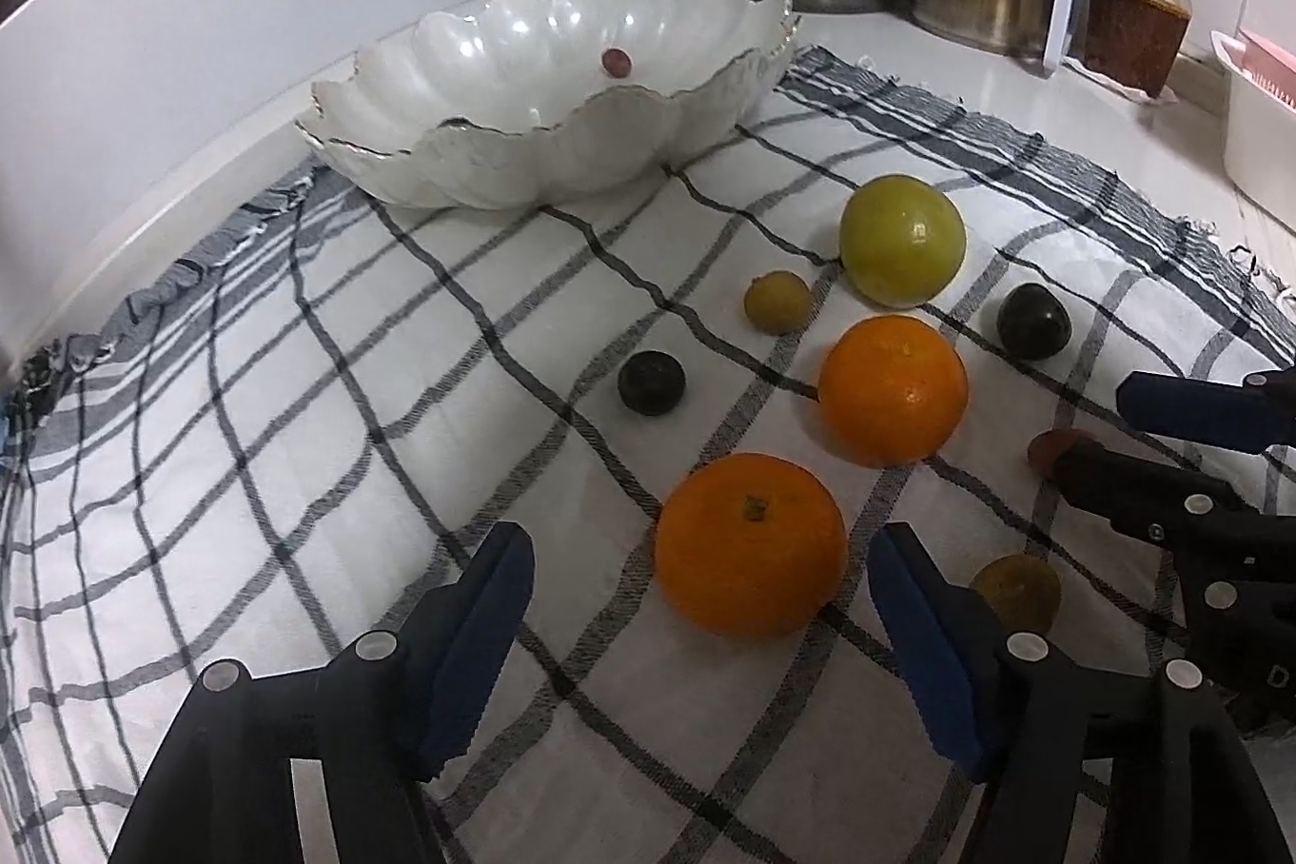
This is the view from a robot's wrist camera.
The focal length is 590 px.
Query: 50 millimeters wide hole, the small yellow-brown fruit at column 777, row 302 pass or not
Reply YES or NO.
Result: YES.
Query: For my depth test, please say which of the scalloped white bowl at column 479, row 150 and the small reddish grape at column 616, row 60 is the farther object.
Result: Between the small reddish grape at column 616, row 60 and the scalloped white bowl at column 479, row 150, the one that lies farther from the camera is the small reddish grape.
